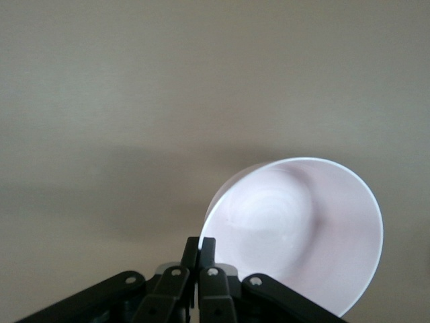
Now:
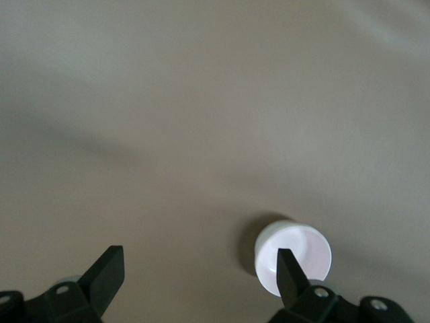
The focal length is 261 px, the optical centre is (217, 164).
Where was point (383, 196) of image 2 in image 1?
out of view
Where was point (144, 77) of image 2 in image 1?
[323, 133]
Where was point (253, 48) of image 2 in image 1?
[417, 71]
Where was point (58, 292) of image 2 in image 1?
on the gripper
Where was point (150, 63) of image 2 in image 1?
[325, 118]
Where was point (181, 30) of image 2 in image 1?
[348, 76]
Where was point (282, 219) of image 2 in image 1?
out of view
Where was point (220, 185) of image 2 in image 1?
[409, 214]
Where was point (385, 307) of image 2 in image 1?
on the gripper
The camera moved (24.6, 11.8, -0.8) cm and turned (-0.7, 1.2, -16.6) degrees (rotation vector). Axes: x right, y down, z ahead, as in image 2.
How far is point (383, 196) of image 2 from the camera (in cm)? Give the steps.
Match in image 1: out of view, so can't triangulate
Depth by eye ≈ 44.4 cm
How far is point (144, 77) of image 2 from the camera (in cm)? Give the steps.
Match in image 1: (323, 133)
Lens distortion: small
Corrected for the turn = (323, 133) rotated by (0.7, -1.2, 16.6) degrees = (322, 161)
Parallax in x = 322 - 144 = 178 px
Pixels from centre = 322 - 217 = 105 px
Depth = (focal length · move right - pixels from centre · move ahead) / parallax = (261 · 24.6 - 105 · (-0.8)) / 178 = (6420.6 - (-84)) / 178 = 6504.6 / 178 = 36.5 cm
